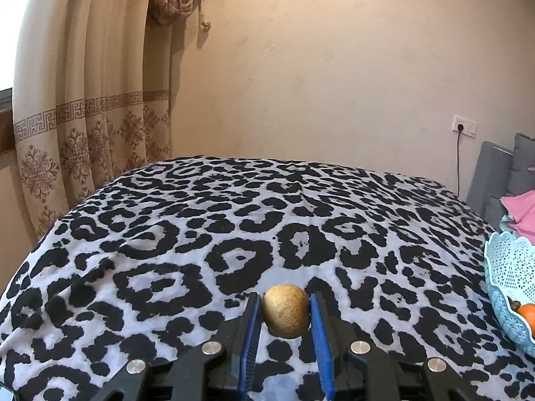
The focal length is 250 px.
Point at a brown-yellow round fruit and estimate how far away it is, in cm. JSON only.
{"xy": [284, 302], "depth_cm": 11.7}
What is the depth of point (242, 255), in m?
0.266
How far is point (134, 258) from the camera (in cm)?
23.3
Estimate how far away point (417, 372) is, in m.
0.064
